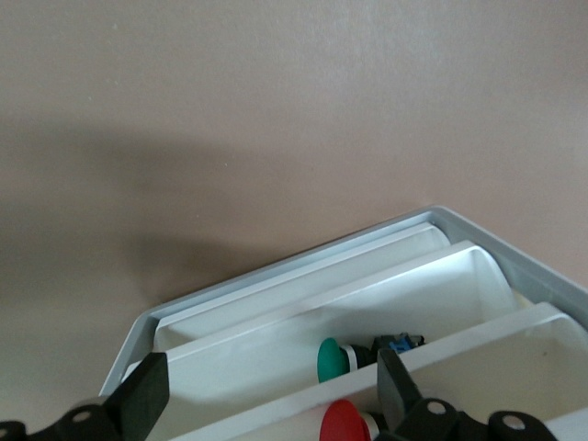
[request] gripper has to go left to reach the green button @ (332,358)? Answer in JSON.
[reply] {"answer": false}
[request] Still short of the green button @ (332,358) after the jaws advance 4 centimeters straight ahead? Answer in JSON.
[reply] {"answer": true}
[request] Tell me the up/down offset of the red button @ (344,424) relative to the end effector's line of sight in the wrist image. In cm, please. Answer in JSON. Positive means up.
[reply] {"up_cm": -2.8}
